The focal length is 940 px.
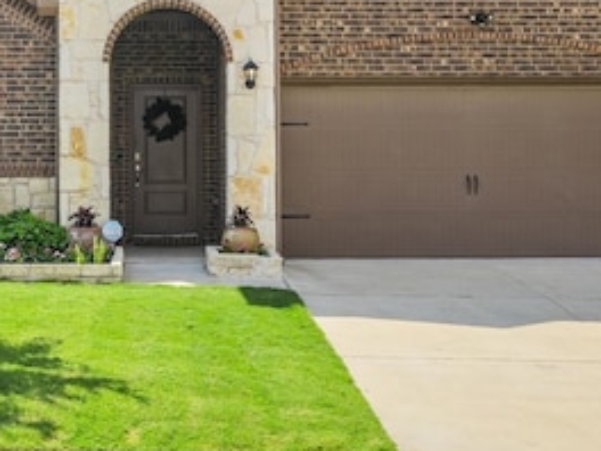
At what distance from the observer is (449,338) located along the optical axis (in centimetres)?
956

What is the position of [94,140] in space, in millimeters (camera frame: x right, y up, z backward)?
(-2734, 1126, -12285)

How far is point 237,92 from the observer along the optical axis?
12475mm

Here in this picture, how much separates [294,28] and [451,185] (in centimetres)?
323

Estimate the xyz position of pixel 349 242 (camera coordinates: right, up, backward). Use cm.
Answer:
(68, -22, -1390)

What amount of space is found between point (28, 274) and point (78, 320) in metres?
2.36

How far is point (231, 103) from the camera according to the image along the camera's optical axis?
490 inches

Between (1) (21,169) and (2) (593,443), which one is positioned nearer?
(2) (593,443)

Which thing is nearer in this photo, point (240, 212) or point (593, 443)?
point (593, 443)

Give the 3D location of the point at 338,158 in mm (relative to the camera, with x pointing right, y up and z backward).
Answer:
(529, 985, -13779)

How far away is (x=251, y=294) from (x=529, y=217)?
5.34 m

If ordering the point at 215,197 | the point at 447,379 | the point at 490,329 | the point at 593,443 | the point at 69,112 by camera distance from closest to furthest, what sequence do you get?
the point at 593,443 < the point at 447,379 < the point at 490,329 < the point at 69,112 < the point at 215,197

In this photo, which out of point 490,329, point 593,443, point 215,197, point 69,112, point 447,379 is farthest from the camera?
point 215,197

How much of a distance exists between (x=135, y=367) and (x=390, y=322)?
3314 millimetres

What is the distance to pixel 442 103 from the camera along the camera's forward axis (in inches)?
549

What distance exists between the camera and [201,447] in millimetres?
6133

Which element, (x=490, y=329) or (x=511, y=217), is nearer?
(x=490, y=329)

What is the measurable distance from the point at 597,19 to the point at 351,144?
403 cm

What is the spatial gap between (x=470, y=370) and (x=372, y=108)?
19.9ft

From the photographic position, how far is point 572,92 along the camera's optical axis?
47.0 ft

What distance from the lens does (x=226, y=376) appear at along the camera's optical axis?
24.7 ft

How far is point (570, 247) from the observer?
571 inches

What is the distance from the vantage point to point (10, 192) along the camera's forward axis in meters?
12.9
